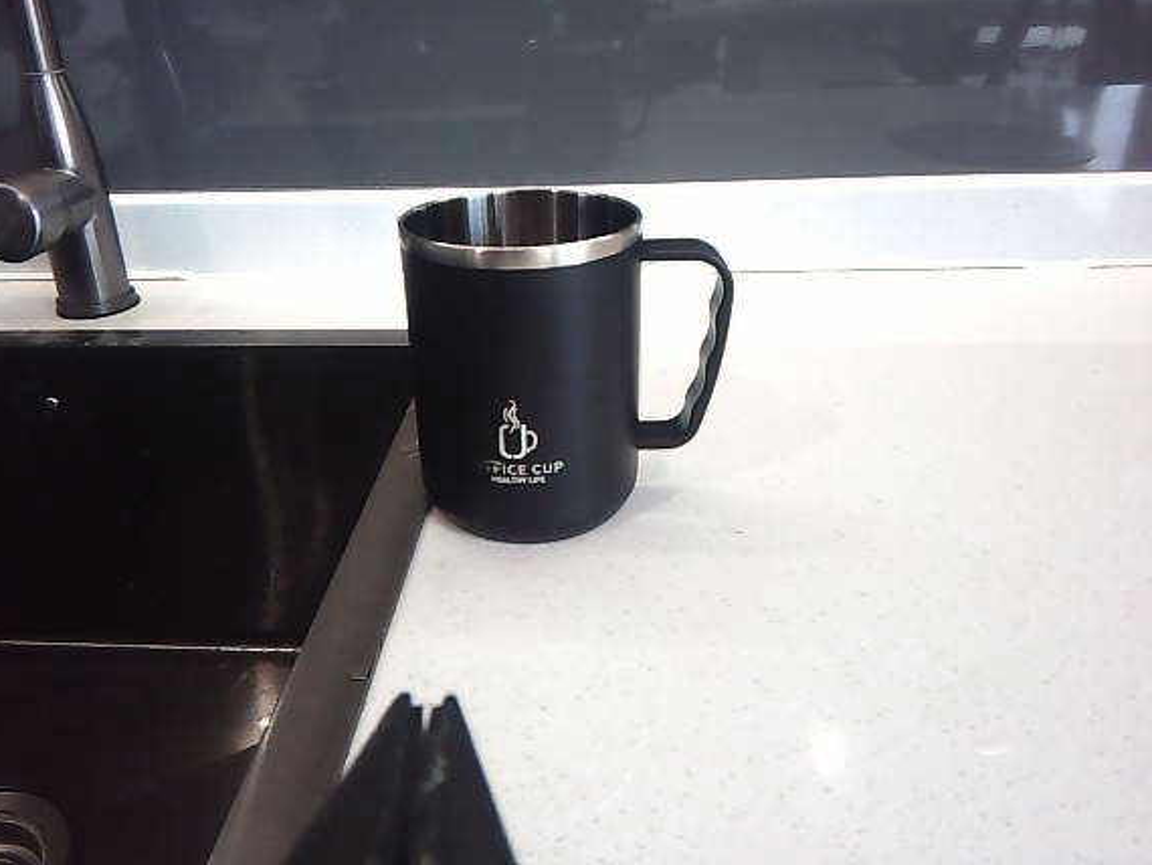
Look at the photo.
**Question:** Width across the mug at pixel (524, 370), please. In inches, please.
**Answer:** about 4.4 in

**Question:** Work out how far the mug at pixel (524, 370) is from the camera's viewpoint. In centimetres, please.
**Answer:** about 29.6 cm

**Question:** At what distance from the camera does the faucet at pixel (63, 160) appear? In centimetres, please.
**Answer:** about 53.7 cm

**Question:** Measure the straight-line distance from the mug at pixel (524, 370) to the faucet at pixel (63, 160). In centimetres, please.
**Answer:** about 37.9 cm

